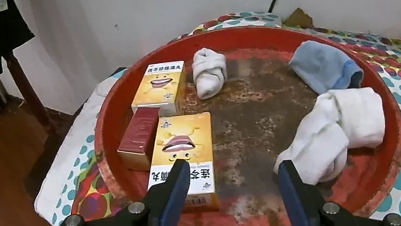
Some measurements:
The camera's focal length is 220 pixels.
In the real scene, the blue sock at 326,65 and the small white sock roll at 209,71 are separated by 14 centimeters, point to point.
In the real scene, the round red tray at 379,177 and the dark red box at 139,138 are separated by 21 centimeters, point to point.
The span of the small white sock roll at 209,71 from edge to edge is 4 centimeters.
Of the round red tray at 379,177 and the blue sock at 326,65, the one nearer the lens is the round red tray.
